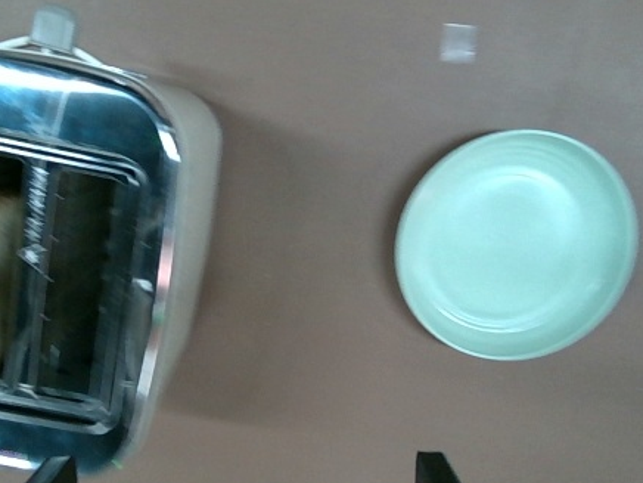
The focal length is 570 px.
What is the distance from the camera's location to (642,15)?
0.477 meters

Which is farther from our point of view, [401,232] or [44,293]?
[401,232]

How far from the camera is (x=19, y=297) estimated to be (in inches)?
12.43

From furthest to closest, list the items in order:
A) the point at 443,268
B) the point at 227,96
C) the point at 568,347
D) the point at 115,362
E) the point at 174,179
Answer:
the point at 568,347, the point at 443,268, the point at 227,96, the point at 115,362, the point at 174,179

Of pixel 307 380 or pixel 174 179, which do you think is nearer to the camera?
pixel 174 179

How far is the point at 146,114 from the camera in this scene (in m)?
0.294

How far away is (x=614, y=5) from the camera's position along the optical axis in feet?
1.556

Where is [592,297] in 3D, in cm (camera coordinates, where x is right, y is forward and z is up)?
(23.5, 51.1, -4.9)

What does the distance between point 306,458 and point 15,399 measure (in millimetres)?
299

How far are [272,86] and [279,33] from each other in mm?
42

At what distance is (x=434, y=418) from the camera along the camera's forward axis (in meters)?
0.545

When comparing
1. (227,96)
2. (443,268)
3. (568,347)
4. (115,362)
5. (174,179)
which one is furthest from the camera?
(568,347)

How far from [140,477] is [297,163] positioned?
34.0 cm

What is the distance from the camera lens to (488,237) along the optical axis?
50.2 cm

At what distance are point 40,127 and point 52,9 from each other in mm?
211

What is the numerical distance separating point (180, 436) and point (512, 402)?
316 millimetres

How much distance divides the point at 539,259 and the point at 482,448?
0.631 ft

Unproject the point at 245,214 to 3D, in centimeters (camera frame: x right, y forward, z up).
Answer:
(-6.6, 49.2, 2.3)

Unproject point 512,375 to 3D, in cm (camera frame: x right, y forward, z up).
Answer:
(17.7, 54.0, -12.5)

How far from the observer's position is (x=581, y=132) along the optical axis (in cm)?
49.5

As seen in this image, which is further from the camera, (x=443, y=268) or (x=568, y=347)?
(x=568, y=347)

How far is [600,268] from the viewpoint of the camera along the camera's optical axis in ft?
1.665

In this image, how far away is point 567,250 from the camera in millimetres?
508
